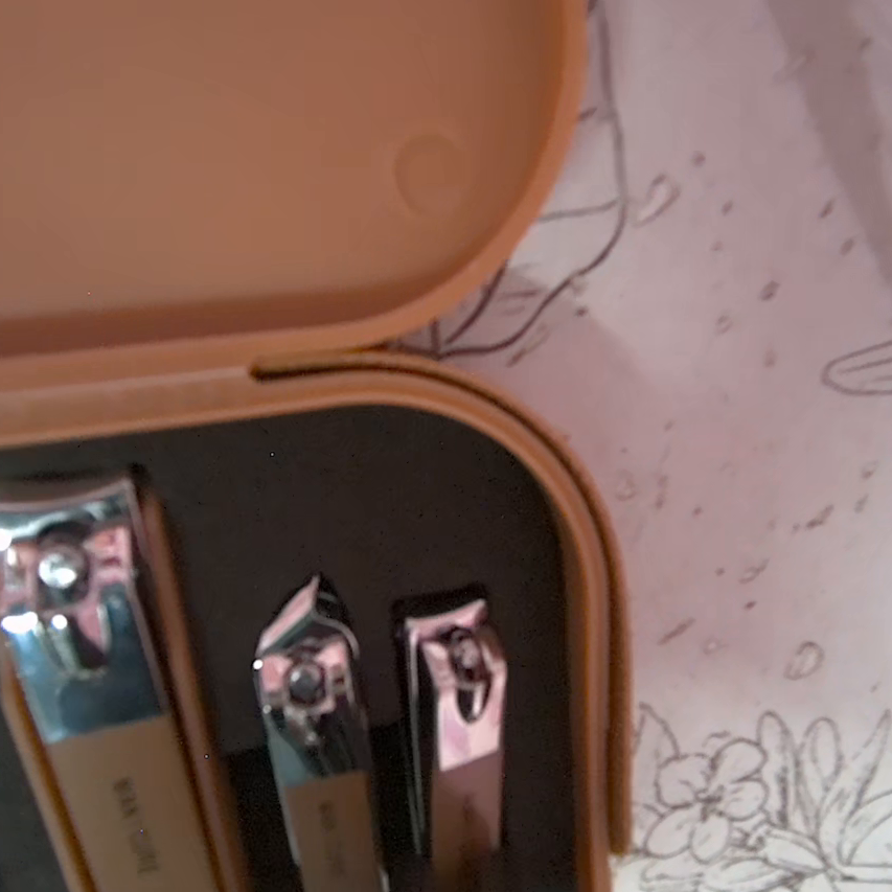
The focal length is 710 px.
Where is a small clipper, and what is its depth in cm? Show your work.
Position in the image: (307, 678)
Edges: (276, 780), (369, 768)
Apparent span = √((369 − 276)² + (780 − 768)²) = 94 px
True span ≈ 1.1 cm
Depth = focal length × true span / apparent span = 710 × 1.1 / 94 = 8.3 cm
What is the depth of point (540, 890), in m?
0.100
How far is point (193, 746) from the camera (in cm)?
8.4
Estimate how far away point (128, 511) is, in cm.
7.8
